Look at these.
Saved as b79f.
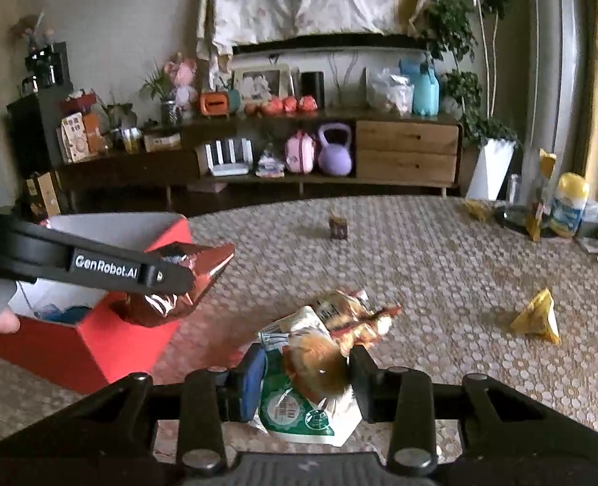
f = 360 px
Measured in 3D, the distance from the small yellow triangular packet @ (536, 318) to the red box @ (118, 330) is 43.6 cm.
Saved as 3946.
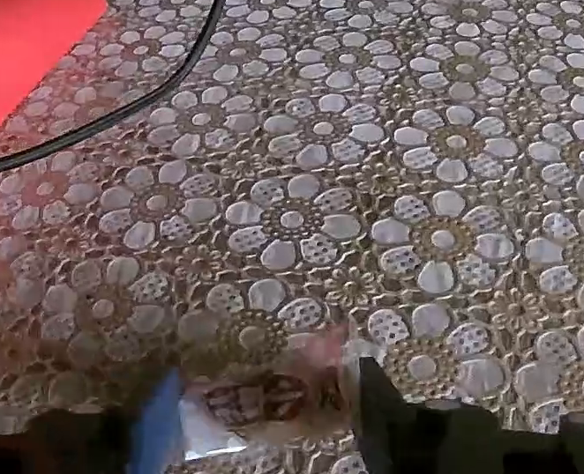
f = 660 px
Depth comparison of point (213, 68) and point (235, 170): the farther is point (213, 68).
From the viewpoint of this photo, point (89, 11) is 31.4 cm away.
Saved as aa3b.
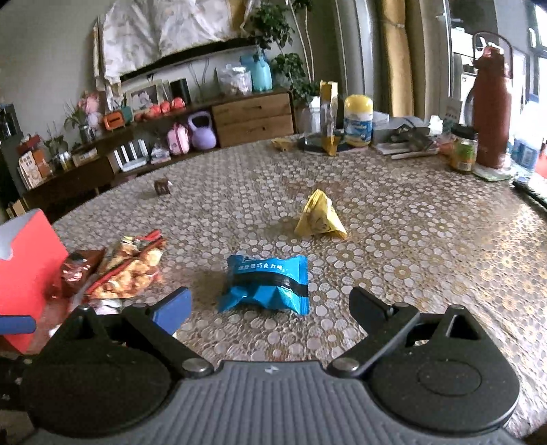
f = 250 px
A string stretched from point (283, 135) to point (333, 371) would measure 172.8 cm.
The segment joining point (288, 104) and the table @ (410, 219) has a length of 144.8 cm.
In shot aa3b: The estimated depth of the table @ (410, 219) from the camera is 31.2 cm.
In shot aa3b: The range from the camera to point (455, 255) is 24.7 cm.
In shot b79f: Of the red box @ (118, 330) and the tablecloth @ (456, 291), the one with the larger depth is the tablecloth.
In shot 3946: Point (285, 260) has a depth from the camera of 20.7 cm.
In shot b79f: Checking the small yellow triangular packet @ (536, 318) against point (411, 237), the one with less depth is the small yellow triangular packet @ (536, 318).
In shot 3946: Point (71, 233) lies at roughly 22.5 cm from the camera.
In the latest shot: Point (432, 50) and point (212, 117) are 148.4 cm apart.
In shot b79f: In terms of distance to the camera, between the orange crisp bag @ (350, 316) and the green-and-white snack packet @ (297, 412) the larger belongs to the orange crisp bag.
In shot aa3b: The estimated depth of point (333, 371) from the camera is 5.4 cm.
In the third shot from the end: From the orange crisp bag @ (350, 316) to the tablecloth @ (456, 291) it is 19.5 cm.
